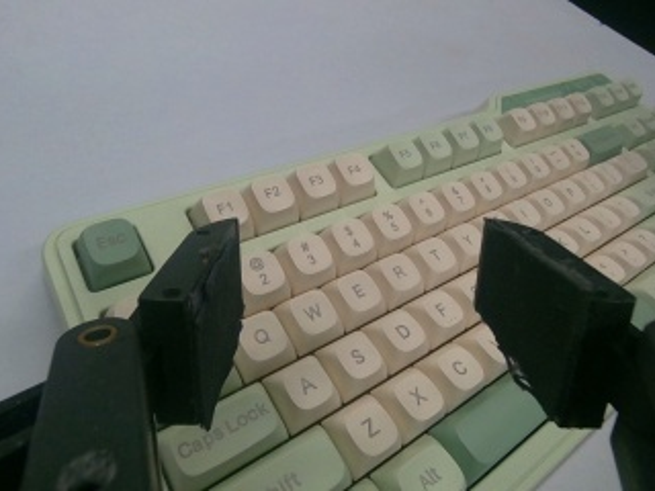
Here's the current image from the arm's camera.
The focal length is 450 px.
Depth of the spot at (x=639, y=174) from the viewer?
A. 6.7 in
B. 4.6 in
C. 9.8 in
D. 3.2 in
C. 9.8 in
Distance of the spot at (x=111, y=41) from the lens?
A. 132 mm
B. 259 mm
B. 259 mm
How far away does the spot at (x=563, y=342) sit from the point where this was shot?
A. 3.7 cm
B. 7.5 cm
B. 7.5 cm
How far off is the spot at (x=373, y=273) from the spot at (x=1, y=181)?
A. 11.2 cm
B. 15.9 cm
B. 15.9 cm
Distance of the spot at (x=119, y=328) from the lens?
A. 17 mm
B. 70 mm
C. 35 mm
B. 70 mm
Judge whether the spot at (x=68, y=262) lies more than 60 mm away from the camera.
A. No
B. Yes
B. Yes
